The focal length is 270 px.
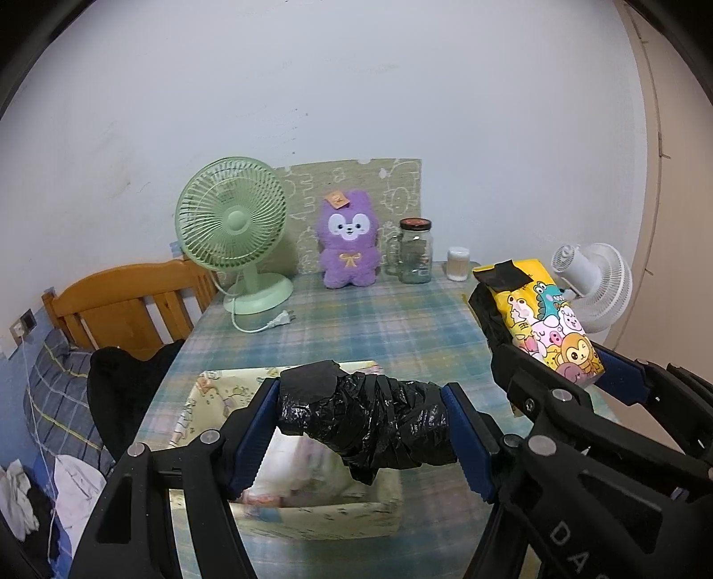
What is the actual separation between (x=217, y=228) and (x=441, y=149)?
53.9 centimetres

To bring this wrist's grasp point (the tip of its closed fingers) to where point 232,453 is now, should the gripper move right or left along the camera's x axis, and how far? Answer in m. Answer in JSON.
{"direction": "left", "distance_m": 0.037}

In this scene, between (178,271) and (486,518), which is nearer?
(486,518)

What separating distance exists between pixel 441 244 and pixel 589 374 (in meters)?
0.663

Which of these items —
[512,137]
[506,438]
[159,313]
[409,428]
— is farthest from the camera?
[159,313]

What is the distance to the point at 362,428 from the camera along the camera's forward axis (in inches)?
4.44

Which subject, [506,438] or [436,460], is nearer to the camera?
[506,438]

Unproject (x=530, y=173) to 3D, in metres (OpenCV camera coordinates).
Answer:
(0.493, -0.400, 0.603)

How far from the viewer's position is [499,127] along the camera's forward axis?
534mm

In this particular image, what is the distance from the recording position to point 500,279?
4.74 inches

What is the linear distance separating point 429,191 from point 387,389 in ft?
2.060

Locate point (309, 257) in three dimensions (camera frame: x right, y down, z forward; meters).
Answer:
(-0.128, -0.141, 0.693)

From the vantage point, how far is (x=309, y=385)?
0.113 metres

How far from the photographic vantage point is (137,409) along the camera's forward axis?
559 mm

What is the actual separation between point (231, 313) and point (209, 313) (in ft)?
0.212

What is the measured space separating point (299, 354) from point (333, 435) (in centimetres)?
34.2

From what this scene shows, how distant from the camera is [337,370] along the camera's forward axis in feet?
0.417

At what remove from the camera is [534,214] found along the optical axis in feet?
2.200

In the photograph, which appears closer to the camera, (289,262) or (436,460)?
(436,460)

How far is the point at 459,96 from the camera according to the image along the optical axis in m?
0.491

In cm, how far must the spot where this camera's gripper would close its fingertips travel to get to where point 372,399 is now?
1.4

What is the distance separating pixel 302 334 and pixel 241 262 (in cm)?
18.1

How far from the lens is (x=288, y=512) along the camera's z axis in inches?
5.63

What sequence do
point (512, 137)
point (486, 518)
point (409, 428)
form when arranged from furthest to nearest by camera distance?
point (512, 137), point (486, 518), point (409, 428)

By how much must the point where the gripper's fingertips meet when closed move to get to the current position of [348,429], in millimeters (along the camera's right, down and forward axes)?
(-4, 16, -21)

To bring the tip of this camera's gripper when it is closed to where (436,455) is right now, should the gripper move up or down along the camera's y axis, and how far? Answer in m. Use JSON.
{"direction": "down", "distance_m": 0.031}

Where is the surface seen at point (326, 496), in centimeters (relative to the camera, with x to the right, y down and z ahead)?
(-3.0, 16.9, 20.9)
